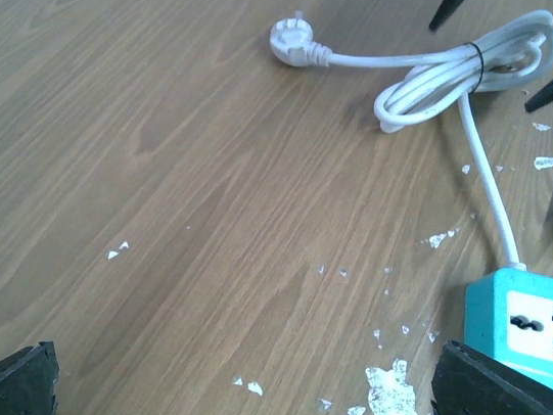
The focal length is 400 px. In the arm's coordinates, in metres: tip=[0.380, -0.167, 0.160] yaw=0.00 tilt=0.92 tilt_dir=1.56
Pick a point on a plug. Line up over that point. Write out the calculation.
Plug: at (294, 47)
Going straight down, the gripper lands at: (242, 404)
Gap right in the picture ~ 0.044 m
Gap up in the picture ~ 0.256 m
Picture right, in the arm's axes = (cos(yaw), sin(yaw)) = (cos(0.00), sin(0.00)) = (1.000, 0.000)
Picture up, in the arm's axes = (-sin(yaw), cos(yaw)) = (0.000, 1.000)
Move = gap right * picture right + gap up * picture up = 0.044 * (1.000, 0.000) + 0.256 * (0.000, 1.000) = (0.044, 0.256) m
New position = tip + move = (0.380, -0.167) + (0.044, 0.256) = (0.424, 0.089) m
Length of the move = sqrt(0.044**2 + 0.256**2) = 0.260 m
Lined up before the move (within 0.02 m)? 0.260 >= 0.02, so no
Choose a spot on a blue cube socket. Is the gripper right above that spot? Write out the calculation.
Blue cube socket: at (517, 309)
Going straight down, the gripper lands at: (242, 404)
Gap right in the picture ~ 0.153 m
Gap up in the picture ~ 0.045 m
Picture right, in the arm's axes = (cos(yaw), sin(yaw)) = (cos(0.00), sin(0.00)) = (1.000, 0.000)
Picture up, in the arm's axes = (-sin(yaw), cos(yaw)) = (0.000, 1.000)
Move = gap right * picture right + gap up * picture up = 0.153 * (1.000, 0.000) + 0.045 * (0.000, 1.000) = (0.153, 0.045) m
New position = tip + move = (0.380, -0.167) + (0.153, 0.045) = (0.533, -0.122) m
Length of the move = sqrt(0.153**2 + 0.045**2) = 0.159 m
Lined up (within 0.02 m)? 0.159 >= 0.02, so no
